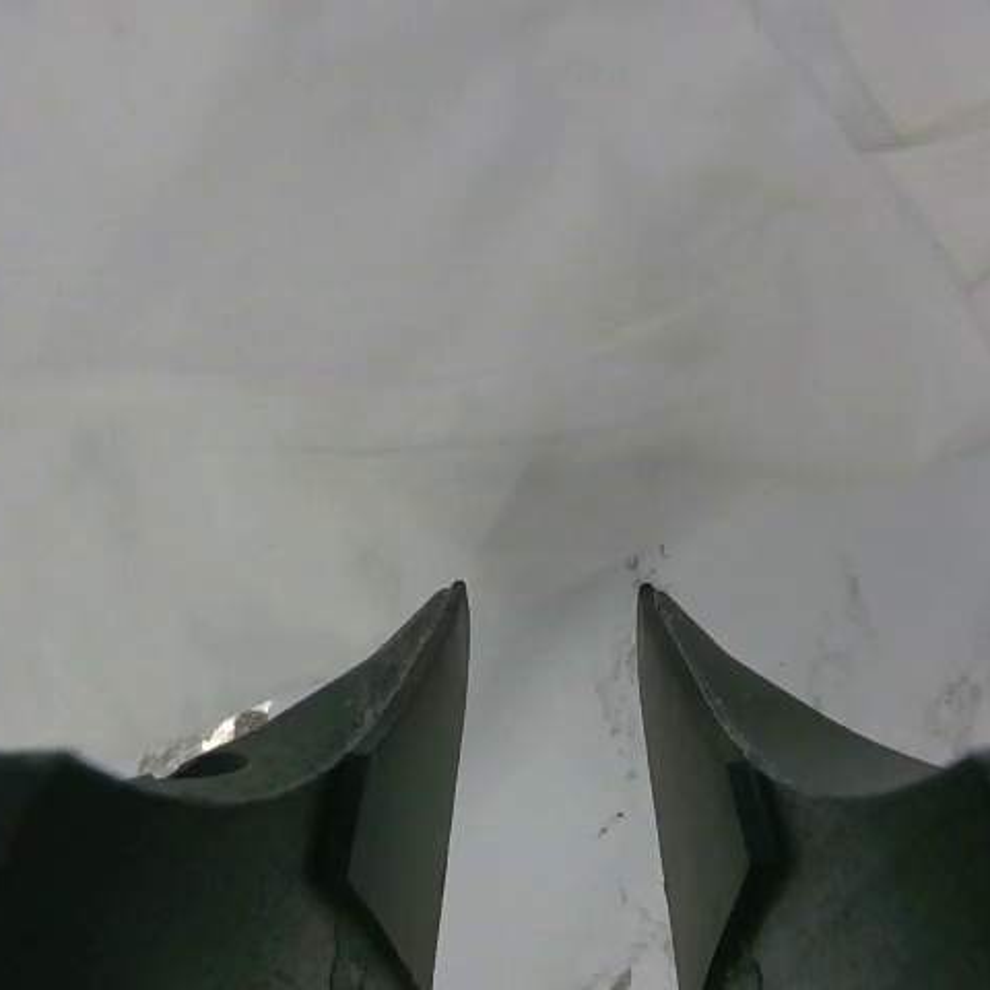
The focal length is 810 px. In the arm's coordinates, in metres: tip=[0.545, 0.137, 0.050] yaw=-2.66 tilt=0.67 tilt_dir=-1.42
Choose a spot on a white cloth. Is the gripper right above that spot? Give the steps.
White cloth: pixel (324, 310)
Where the gripper would land: (512, 551)
Error right in the picture: about -0.038 m
Error up in the picture: about 0.053 m
Picture right, in the arm's axes = (cos(yaw), sin(yaw)) = (cos(-2.66), sin(-2.66)) = (-0.886, -0.463)
Picture up, in the arm's axes = (-sin(yaw), cos(yaw)) = (0.463, -0.886)
Move = error right * picture right + error up * picture up = -0.038 * (-0.886, -0.463) + 0.053 * (0.463, -0.886) = (0.058, -0.029) m
Target = tip + move = (0.545, 0.137) + (0.058, -0.029) = (0.603, 0.108) m
Length of the move = sqrt(0.058^2 + (-0.029)^2) = 0.065 m
Lined up (within 0.02 m)? 0.065 >= 0.02, so no
